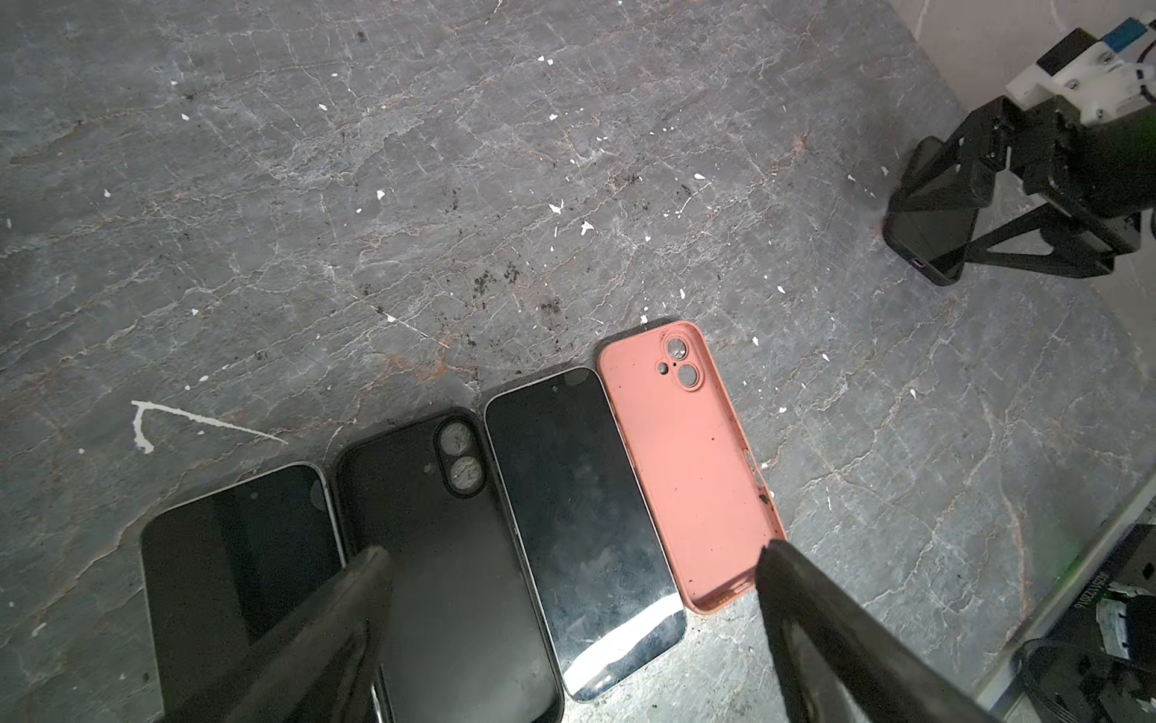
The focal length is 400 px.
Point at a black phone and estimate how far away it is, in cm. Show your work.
Pixel: (599, 570)
Endpoints: (525, 553), (648, 512)
Span in pixels = √((648 - 525)² + (553 - 512)²) = 130 px
Real span ≈ 7.2 cm
Distance from the camera = focal length · real span / span in pixels = 400 · 7.2 / 130 = 22.2 cm
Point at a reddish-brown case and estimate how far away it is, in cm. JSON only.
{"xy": [704, 488], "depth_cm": 24.7}
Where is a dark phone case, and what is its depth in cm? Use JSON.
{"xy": [467, 666], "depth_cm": 19.2}
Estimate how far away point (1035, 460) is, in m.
0.321
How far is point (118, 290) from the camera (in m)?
0.203
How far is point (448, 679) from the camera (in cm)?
18.9
